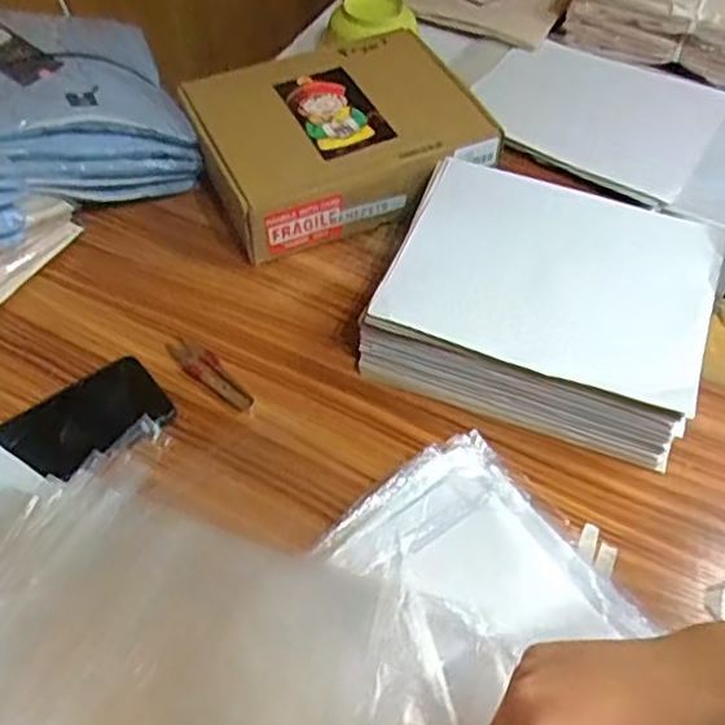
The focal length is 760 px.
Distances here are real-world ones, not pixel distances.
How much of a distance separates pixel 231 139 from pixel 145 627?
0.44 meters

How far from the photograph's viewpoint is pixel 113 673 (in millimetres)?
474

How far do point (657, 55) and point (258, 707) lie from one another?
81.6 cm

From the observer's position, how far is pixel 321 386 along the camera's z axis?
2.118 feet

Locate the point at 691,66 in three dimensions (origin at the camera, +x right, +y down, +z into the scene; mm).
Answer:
(383, -344, 887)

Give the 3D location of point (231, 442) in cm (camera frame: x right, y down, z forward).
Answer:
(-10.5, 6.4, 60.9)

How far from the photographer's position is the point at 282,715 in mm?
461

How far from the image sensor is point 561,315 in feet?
1.97

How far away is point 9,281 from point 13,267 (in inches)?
0.54

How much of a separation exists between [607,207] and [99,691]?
0.54m

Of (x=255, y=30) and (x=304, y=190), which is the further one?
(x=255, y=30)

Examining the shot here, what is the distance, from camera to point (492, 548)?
534 mm

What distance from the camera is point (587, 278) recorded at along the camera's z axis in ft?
2.04

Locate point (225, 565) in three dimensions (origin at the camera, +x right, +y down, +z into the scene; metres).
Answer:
(-0.092, 0.136, 0.512)

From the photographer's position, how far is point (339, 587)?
50.0 cm

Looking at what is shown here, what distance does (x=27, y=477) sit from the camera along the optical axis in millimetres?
571

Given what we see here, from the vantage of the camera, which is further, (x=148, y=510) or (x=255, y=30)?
(x=255, y=30)

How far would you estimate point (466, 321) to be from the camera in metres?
0.59

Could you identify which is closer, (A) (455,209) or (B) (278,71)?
(A) (455,209)

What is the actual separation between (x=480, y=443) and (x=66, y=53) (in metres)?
0.54

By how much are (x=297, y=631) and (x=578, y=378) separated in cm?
26.8

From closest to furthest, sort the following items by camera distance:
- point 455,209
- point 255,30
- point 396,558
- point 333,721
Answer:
point 333,721 → point 396,558 → point 455,209 → point 255,30

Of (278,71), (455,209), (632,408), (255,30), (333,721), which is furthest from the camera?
(255,30)
